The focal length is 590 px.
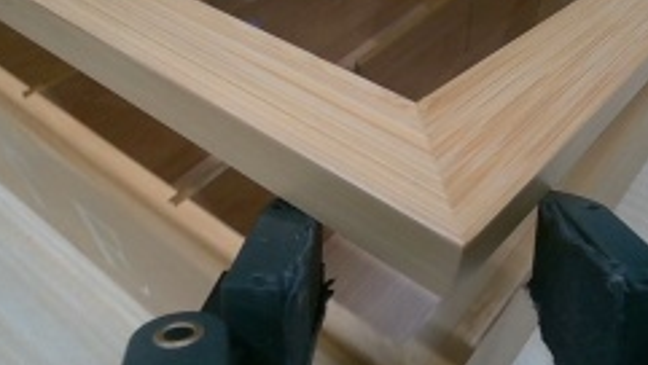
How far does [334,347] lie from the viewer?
0.10 metres

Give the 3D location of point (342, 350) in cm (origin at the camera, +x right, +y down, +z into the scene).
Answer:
(0.3, 2.8, 9.7)

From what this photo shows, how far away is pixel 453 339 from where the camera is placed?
0.316 feet

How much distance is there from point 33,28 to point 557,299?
0.13 meters

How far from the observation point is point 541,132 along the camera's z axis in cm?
9.1

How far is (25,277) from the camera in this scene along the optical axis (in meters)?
0.23

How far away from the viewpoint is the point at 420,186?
0.265ft

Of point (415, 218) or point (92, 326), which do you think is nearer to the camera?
point (415, 218)

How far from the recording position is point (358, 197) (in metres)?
0.08

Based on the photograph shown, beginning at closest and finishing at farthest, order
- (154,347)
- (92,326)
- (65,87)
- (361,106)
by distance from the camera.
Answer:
(154,347) → (361,106) → (65,87) → (92,326)

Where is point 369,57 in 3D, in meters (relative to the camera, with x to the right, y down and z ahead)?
(0.015, -0.040, 0.188)

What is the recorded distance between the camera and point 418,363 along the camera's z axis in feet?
0.31

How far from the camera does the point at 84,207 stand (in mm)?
185

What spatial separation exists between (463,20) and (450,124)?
144 mm

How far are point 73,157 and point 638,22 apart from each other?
0.496 feet

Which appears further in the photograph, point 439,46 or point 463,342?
point 439,46

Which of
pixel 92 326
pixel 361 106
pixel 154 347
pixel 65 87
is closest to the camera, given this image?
pixel 154 347

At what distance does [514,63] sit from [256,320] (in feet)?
0.24

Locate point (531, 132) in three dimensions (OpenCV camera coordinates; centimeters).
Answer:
(3.3, -0.8, 9.1)

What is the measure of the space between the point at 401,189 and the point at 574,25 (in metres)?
0.09

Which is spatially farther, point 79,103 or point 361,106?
point 79,103

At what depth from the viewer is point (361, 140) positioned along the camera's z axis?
88 millimetres

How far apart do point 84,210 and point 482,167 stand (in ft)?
0.46
